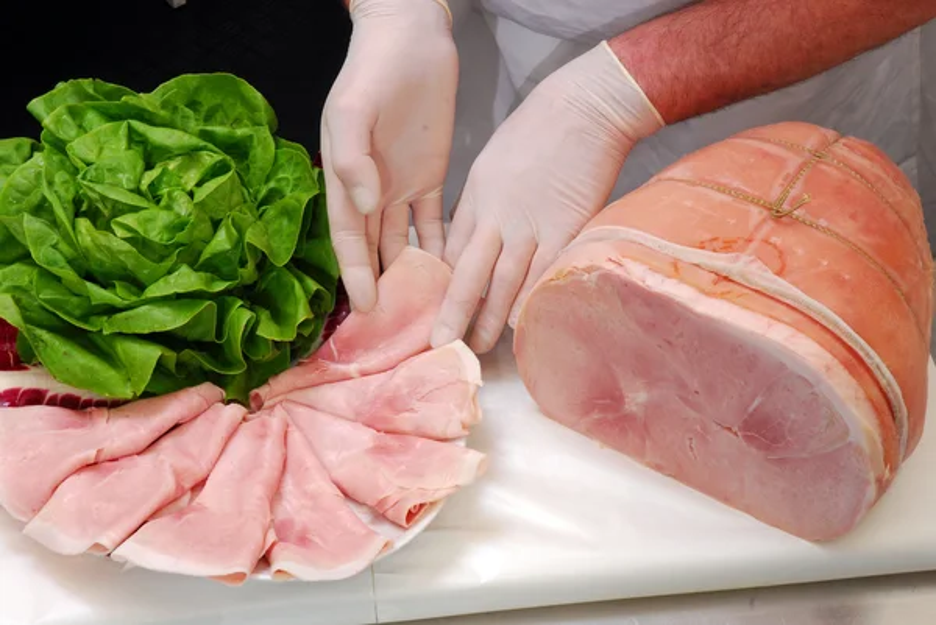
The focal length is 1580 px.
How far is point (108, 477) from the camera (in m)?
0.92
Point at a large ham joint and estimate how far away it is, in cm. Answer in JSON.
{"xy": [749, 326], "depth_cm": 87.9}
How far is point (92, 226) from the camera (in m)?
0.95
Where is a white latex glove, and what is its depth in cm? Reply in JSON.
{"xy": [538, 189], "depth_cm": 105.3}
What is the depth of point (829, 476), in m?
0.92
